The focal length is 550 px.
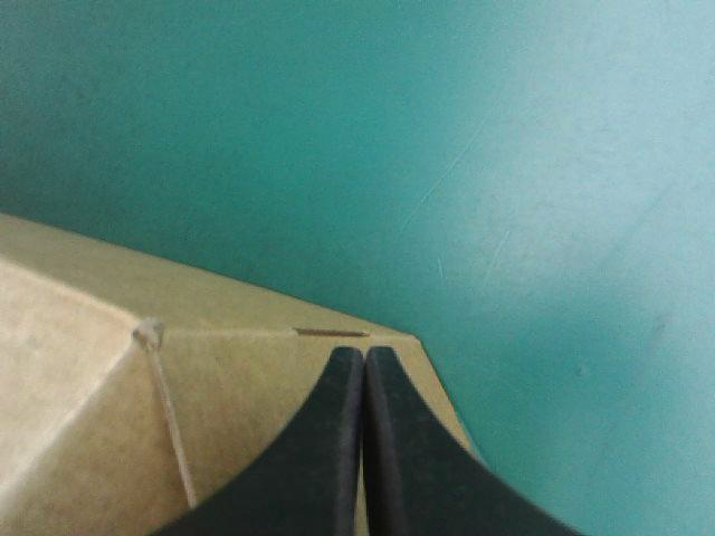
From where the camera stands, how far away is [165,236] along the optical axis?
0.336 m

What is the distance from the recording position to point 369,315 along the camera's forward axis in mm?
283

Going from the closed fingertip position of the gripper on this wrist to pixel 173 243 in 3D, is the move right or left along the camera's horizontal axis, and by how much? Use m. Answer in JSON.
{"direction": "left", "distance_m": 0.111}

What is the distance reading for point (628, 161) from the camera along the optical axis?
0.788 feet

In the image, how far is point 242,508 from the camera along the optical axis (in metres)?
0.063

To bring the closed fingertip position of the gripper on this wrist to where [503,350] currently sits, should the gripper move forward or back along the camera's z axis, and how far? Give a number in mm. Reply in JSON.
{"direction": "forward", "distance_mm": 134}

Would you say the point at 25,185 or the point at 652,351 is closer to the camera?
the point at 652,351

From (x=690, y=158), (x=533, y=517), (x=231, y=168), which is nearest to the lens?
(x=533, y=517)

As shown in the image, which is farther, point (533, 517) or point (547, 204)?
point (547, 204)

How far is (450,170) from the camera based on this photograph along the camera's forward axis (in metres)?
0.271

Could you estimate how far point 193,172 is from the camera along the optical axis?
0.331 meters

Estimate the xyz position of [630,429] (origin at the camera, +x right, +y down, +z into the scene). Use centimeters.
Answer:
(11.5, 7.9, 23.4)

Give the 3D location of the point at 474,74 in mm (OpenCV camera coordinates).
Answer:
(57, -82, 270)

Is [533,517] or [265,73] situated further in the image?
[265,73]

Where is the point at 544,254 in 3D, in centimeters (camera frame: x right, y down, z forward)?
(8.6, 0.5, 25.2)

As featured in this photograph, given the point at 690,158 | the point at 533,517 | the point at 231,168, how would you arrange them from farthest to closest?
the point at 231,168 > the point at 690,158 > the point at 533,517

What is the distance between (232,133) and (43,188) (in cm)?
15.4

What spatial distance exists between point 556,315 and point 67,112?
333 millimetres

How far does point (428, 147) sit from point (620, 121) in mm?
86

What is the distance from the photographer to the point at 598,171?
245mm

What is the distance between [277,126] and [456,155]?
104 millimetres

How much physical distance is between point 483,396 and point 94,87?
309mm

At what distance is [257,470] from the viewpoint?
0.240 ft

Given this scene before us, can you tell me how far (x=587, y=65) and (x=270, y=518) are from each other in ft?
0.805

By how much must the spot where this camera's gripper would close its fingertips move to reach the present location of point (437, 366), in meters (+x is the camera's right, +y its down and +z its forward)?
(0.038, 0.028, 0.146)

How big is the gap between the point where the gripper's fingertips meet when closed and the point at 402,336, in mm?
138

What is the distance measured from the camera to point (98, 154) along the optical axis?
0.362 metres
